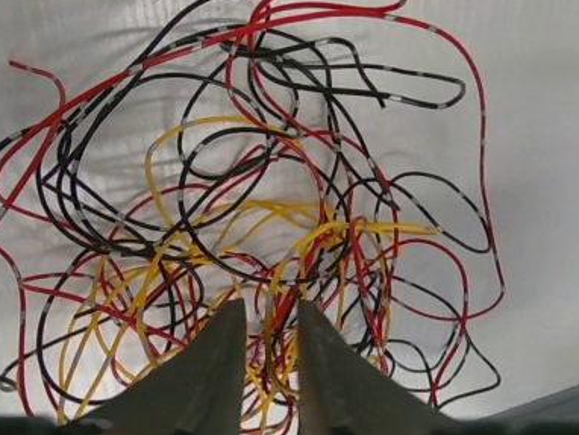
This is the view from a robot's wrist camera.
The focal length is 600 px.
Tell me if the spot at pixel column 464, row 276 is farther away than the spot at pixel column 240, row 149. (Y/N) Y
What depth would a depth sensor at the camera report for the spot at pixel column 141, row 288 in centimeters? about 20.6 cm
is the spot at pixel column 170, row 120 closer than 40 cm to the camera
(Y/N) Y
Is the camera closer to the spot at pixel column 416, row 340 than to the spot at pixel column 17, row 123? (Y/N) N
What is the Euclidean distance between the spot at pixel column 17, row 123 and the spot at pixel column 141, row 288 in centimeters? about 6.8 cm
i need the depth for the spot at pixel column 572, row 14
I need it in centimeters. about 24.1 cm
